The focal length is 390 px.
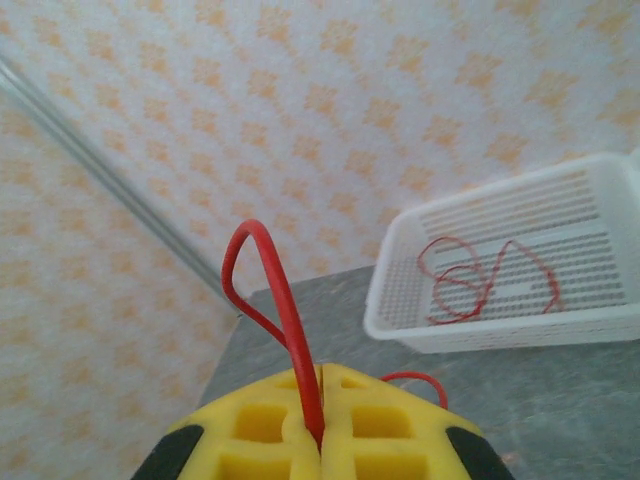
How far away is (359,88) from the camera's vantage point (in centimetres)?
56.6

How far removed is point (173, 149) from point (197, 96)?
14.0cm

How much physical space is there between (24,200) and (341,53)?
2.014 ft

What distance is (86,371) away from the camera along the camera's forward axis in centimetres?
71.3

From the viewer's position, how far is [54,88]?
0.720 m

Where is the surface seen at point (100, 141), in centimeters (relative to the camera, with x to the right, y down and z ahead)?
(-45.2, -19.3, 78.4)

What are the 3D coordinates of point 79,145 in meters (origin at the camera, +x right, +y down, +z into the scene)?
(-0.490, -0.183, 0.777)

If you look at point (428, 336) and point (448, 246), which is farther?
point (448, 246)

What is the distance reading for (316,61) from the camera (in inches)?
21.90

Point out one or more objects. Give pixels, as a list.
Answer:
- red cable (285,300)

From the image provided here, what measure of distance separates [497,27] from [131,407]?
34.73 inches

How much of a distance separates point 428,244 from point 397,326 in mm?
185

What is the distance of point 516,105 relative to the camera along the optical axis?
522 mm

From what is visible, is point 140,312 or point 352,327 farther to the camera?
point 140,312

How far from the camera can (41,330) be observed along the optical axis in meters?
0.672

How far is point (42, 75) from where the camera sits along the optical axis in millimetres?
707

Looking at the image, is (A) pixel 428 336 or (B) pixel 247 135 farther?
(B) pixel 247 135

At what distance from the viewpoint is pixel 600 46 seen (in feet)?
1.485
